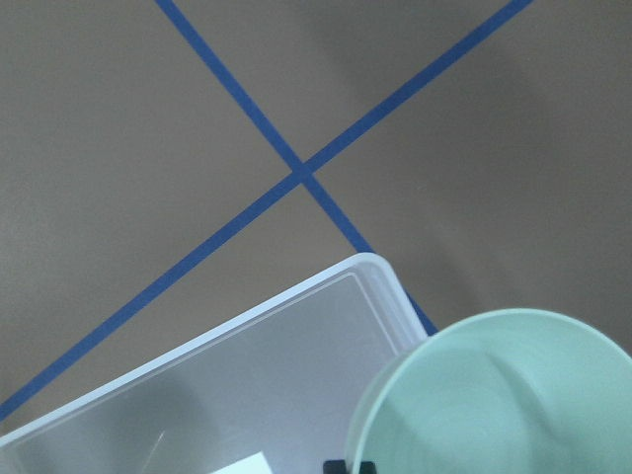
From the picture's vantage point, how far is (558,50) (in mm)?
327

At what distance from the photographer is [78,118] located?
0.339 metres

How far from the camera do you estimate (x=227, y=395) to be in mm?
334

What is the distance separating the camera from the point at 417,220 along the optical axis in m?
0.330

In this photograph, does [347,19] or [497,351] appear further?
[347,19]

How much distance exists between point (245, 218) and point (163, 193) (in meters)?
0.063

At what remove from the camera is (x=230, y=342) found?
334 millimetres

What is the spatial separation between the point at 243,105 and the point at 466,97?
161mm

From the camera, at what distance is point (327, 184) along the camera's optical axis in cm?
33.2

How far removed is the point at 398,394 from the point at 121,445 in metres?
0.231

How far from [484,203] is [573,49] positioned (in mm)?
127

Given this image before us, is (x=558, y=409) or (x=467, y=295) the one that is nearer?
(x=558, y=409)

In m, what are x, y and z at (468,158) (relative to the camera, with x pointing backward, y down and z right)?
(-0.329, -0.058, 0.109)

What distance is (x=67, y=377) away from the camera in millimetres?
339

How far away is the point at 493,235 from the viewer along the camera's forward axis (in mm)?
328

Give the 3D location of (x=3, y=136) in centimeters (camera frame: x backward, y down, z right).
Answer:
(-34.1, -7.7, -23.3)

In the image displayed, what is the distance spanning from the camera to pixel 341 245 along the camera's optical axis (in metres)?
0.332

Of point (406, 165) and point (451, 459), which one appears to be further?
point (406, 165)

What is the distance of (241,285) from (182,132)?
120 mm

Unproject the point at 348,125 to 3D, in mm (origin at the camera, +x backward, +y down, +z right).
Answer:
(-332, -82, 23)

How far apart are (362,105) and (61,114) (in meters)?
0.222
